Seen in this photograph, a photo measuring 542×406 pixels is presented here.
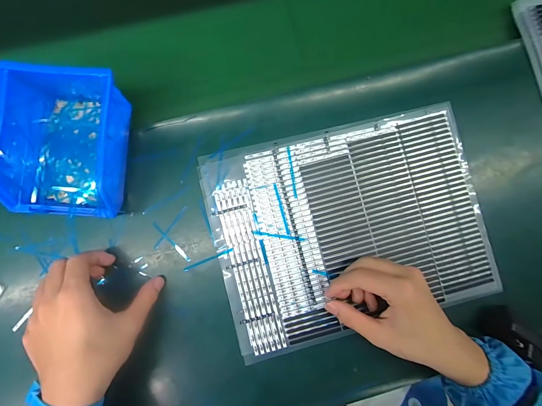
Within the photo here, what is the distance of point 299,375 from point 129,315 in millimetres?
202

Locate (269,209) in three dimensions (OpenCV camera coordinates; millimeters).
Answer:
(-1, 8, 360)

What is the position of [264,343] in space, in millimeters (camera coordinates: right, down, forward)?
(-7, 157, 348)

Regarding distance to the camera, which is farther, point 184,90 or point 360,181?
point 184,90

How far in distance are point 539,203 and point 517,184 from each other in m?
0.03

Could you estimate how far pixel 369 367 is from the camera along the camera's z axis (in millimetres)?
348

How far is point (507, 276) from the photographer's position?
1.206 ft

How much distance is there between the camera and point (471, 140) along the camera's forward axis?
36.5 centimetres

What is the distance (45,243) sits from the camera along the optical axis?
0.35m

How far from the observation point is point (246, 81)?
0.41 metres

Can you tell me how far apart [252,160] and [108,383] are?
0.26 meters

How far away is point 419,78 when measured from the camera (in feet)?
1.22

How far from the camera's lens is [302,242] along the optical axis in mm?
358

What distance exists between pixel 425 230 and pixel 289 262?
0.16 m

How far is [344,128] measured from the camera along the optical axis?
1.221 ft

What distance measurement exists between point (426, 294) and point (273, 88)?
0.30m

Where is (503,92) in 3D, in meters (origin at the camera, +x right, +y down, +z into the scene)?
(0.284, -0.135, 0.379)

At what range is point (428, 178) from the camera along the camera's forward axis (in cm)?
36.6

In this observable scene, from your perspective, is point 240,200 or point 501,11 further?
point 501,11

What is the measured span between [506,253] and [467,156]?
0.407 feet

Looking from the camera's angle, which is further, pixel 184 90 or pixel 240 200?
pixel 184 90
